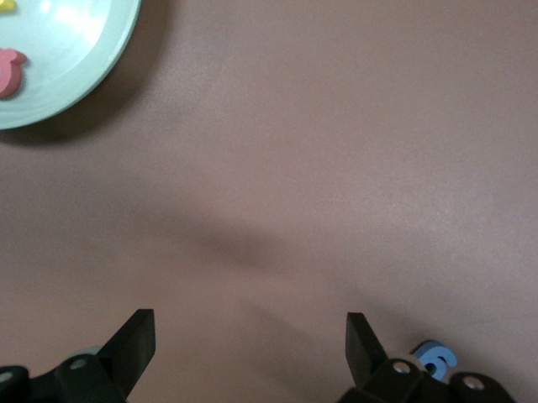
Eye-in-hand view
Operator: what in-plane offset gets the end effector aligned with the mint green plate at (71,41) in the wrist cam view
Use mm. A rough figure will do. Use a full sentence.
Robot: Aiming the tool tip at the mint green plate at (71,41) without moving forward requires 117 millimetres to the left and 162 millimetres up.
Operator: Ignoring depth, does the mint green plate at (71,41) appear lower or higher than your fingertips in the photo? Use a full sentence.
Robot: In the photo, the mint green plate at (71,41) appears higher than the fingertips.
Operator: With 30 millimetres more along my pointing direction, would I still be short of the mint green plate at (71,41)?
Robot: Yes.
